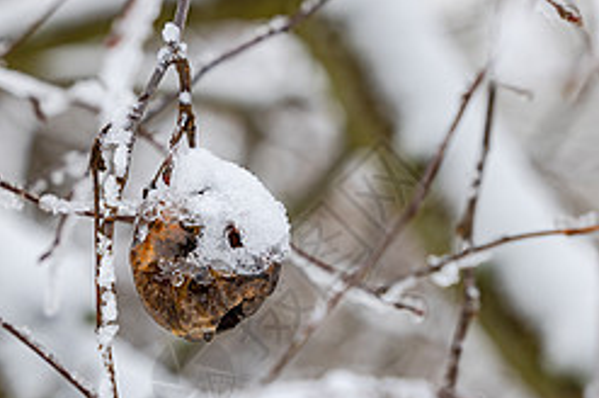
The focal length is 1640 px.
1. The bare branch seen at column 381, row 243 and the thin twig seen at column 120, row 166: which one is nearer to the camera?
It looks like the thin twig is nearer.
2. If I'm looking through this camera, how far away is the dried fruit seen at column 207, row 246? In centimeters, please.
I'd estimate 54.0 centimeters.
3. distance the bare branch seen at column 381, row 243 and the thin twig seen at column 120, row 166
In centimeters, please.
Best guess: 20.5 centimeters.
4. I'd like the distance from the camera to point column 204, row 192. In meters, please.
0.538 meters.
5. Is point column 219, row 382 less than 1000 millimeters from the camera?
Yes.
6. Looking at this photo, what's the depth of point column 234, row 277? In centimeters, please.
54.1 centimeters or so.
